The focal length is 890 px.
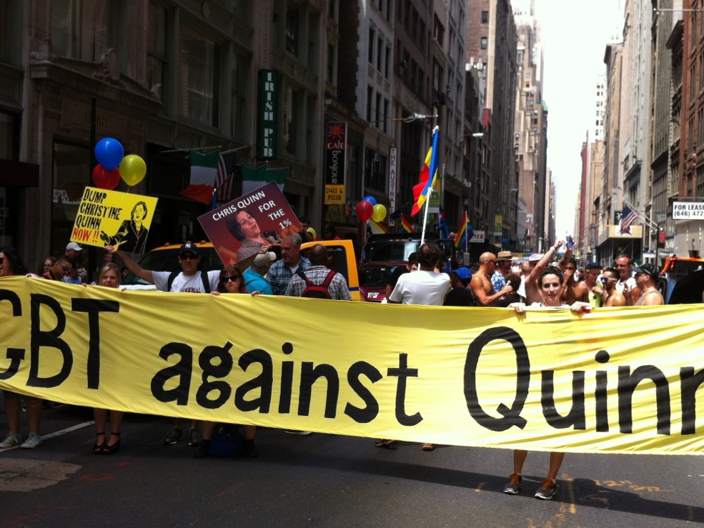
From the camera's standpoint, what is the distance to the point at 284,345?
731cm

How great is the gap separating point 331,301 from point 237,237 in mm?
3772

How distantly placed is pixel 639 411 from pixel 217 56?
2180 cm

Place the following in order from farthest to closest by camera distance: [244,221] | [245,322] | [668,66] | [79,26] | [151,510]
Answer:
[668,66] → [79,26] → [244,221] → [245,322] → [151,510]

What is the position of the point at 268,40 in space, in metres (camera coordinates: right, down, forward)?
(-2.70, -7.22, 28.83)

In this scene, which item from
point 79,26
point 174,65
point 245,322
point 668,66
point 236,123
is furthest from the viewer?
point 668,66

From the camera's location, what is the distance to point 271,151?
27865 mm

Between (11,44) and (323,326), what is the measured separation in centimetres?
1209

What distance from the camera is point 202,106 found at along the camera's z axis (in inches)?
989

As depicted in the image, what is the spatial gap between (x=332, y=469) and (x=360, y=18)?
122ft

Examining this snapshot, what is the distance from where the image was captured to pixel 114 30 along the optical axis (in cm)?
2014

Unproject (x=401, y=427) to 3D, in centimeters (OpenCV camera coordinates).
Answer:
(38, 127, 692)

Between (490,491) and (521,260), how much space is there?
10.5m

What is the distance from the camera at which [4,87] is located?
16.4 meters

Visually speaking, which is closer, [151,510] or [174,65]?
[151,510]

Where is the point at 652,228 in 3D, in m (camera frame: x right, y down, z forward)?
(24.42, -2.90, 71.69)

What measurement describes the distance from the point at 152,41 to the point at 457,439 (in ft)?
57.7

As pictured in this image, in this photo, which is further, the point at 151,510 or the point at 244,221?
the point at 244,221

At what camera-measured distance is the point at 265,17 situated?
28.6m

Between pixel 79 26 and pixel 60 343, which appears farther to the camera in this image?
pixel 79 26

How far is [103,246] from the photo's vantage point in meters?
10.4

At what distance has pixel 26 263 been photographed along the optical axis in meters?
17.2

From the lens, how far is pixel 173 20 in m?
22.9
